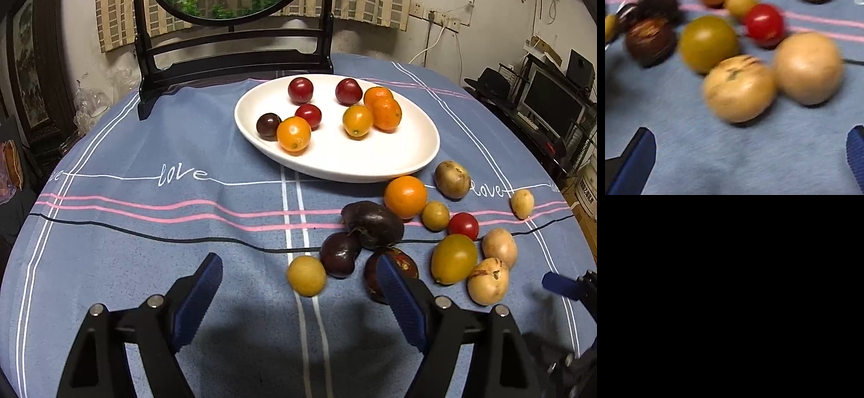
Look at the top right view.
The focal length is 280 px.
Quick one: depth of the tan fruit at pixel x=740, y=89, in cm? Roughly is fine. about 15 cm
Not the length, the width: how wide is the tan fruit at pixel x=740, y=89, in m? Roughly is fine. about 0.04 m
